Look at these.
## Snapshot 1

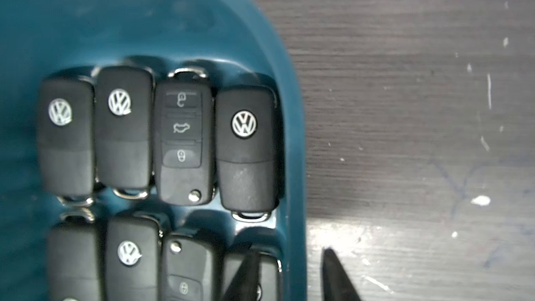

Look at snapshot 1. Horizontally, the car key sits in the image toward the left.
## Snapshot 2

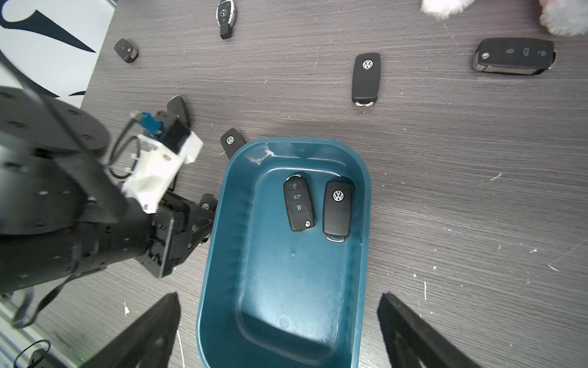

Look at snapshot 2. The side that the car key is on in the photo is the right.
